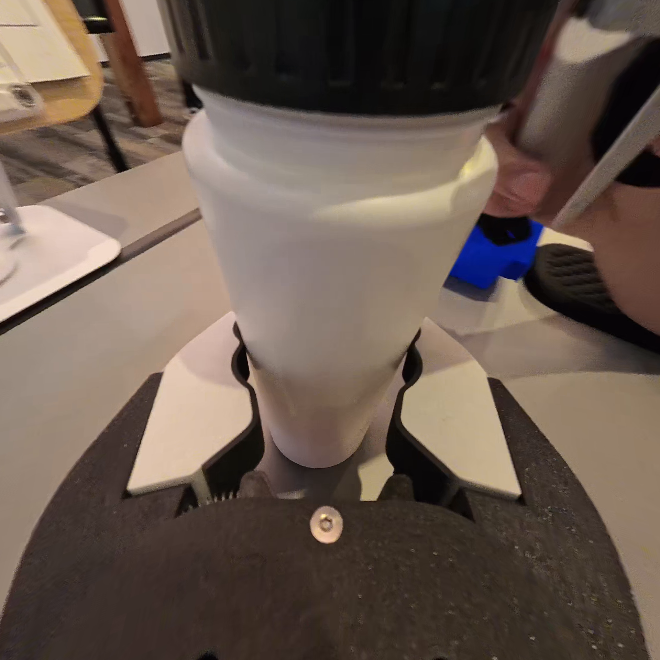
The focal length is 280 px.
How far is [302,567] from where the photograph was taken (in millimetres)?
44

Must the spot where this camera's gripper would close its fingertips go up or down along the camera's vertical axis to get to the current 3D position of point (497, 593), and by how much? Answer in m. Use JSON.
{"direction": "down", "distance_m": 0.048}

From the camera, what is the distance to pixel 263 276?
62mm

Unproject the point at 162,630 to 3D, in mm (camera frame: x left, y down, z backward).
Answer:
(23, 41, -38)

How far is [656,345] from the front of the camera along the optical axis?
278mm

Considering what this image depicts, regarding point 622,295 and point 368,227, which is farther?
point 622,295

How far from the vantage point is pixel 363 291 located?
0.06 m

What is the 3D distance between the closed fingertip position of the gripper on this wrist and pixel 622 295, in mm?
299

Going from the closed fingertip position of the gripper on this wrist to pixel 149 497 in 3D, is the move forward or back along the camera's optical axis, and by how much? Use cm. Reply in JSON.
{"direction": "back", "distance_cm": 8.8}

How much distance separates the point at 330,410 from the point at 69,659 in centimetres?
8.1

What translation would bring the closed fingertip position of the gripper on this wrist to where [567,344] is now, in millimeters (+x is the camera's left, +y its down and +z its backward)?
(-241, 23, -135)

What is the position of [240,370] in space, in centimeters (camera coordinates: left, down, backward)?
(3.1, 1.4, -9.7)

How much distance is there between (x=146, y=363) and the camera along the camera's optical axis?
22.5 cm

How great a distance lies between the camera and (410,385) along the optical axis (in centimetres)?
8.6

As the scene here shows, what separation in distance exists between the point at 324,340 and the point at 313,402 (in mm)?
38

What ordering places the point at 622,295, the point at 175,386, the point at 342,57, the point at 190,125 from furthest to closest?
1. the point at 622,295
2. the point at 175,386
3. the point at 190,125
4. the point at 342,57

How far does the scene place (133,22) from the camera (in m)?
3.28

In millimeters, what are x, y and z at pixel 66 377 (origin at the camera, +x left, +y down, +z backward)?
(201, 37, -212)

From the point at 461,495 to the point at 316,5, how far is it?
0.09 metres

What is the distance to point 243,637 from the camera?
3.8cm

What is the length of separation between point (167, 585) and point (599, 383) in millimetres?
343

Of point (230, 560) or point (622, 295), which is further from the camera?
point (622, 295)

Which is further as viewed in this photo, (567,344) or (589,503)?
(567,344)

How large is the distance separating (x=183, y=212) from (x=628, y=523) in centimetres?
51.5

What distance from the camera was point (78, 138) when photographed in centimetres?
212.4

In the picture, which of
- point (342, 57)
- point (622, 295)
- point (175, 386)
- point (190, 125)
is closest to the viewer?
point (342, 57)

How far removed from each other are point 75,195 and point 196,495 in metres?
0.48
